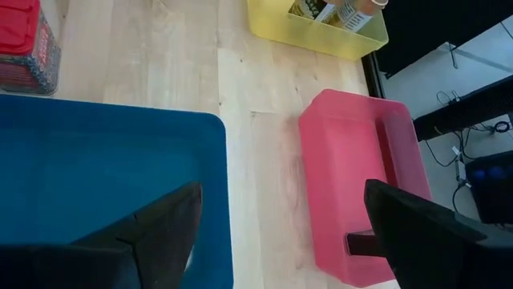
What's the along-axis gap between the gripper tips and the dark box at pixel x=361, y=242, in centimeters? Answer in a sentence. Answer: For the fingertips to be even with the dark box at pixel x=361, y=242, the arm must advance 19cm.
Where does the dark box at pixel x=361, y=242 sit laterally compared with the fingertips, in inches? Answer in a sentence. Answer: Taken left-right from the claw, the dark box at pixel x=361, y=242 is located 5in right.
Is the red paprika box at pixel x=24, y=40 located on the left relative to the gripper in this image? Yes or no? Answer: Yes.
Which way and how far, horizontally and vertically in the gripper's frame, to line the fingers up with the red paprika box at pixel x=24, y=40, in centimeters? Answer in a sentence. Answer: To line the gripper up with the red paprika box at pixel x=24, y=40 in its own frame, it should move 20cm left and 6cm up.
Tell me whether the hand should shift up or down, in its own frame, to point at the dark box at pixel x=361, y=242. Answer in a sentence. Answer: In the gripper frame, pointing straight at the dark box at pixel x=361, y=242 requires the gripper to move down.
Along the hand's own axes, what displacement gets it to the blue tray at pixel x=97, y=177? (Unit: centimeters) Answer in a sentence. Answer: Measured from the fingertips in the end effector's frame, the blue tray at pixel x=97, y=177 lies 18cm left, 7cm down and 15cm forward.
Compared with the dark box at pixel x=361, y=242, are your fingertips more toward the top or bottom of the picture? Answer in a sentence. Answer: The fingertips are closer to the top edge than the dark box at pixel x=361, y=242.
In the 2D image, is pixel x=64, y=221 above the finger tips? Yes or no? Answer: No.
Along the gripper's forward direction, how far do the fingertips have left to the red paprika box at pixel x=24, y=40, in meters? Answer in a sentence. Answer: In the pointing direction, the distance still to close between the jaws and the red paprika box at pixel x=24, y=40 is 0.13m.
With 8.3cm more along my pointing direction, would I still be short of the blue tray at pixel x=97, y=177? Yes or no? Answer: Yes.
